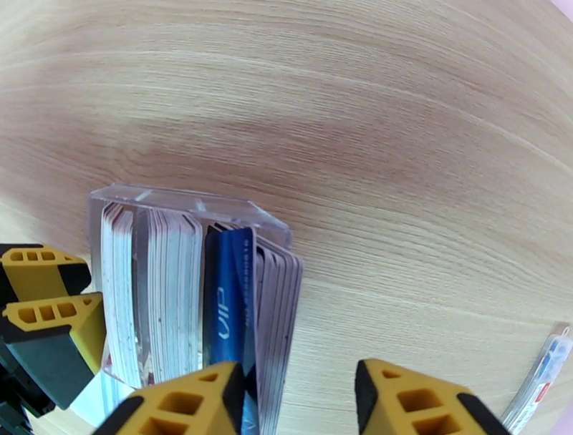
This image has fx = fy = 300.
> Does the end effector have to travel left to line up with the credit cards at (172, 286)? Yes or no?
Yes.
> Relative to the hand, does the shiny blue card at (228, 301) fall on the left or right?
left
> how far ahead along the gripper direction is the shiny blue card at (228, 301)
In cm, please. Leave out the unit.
1.7
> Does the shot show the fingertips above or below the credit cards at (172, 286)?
Below.
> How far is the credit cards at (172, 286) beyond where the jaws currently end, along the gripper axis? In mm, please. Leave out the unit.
22
